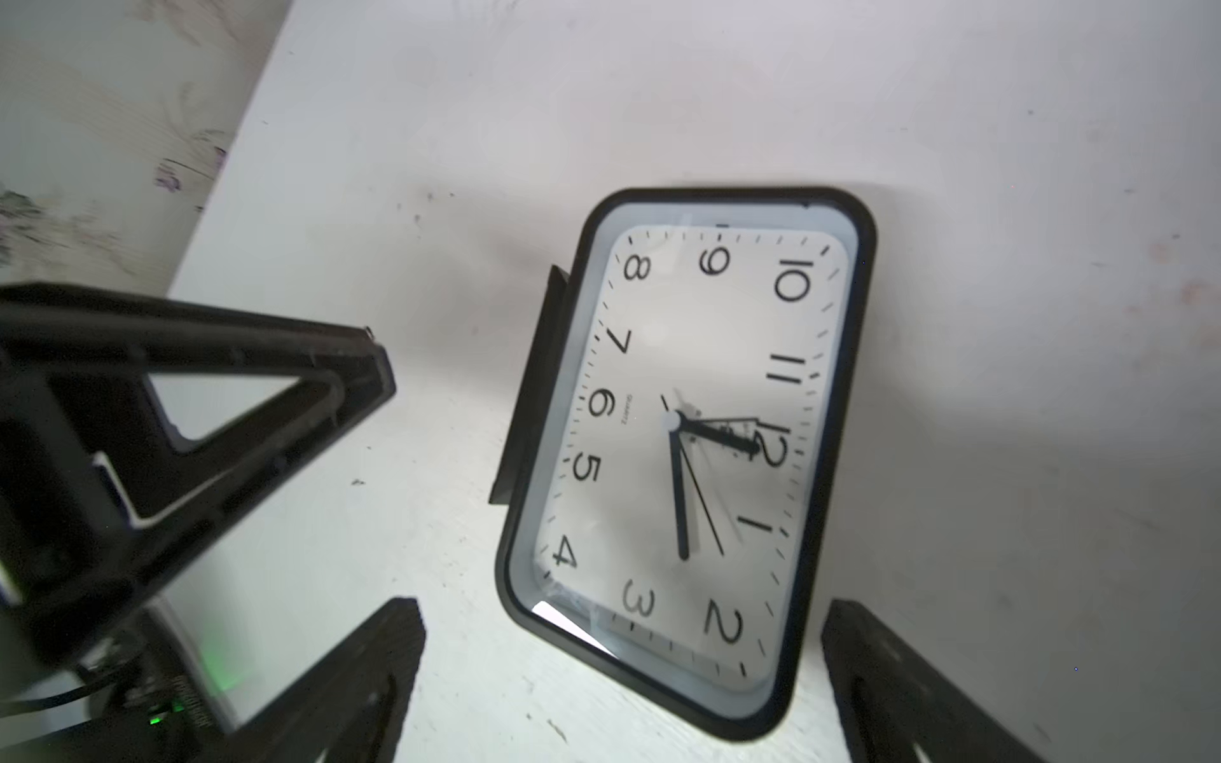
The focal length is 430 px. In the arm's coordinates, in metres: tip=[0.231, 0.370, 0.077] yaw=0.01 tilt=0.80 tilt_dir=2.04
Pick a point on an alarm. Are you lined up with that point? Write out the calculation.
Alarm: pixel (694, 430)
Where the gripper would land if it went straight down: (673, 586)
Error right in the picture ≈ 0.007 m
Error up in the picture ≈ 0.045 m
Picture right, in the arm's axes = (cos(yaw), sin(yaw)) = (cos(0.01), sin(0.01)) = (1.000, 0.010)
Picture up, in the arm's axes = (-sin(yaw), cos(yaw)) = (-0.010, 1.000)
Move = error right × picture right + error up × picture up = 0.007 × (1.000, 0.010) + 0.045 × (-0.010, 1.000) = (0.007, 0.045) m
Goal = tip + move = (0.231, 0.370) + (0.007, 0.045) = (0.238, 0.415) m
Distance to move = √(0.007² + 0.045²) = 0.046 m
Lined up (within 0.02 m)? 0.046 ≥ 0.02, so no
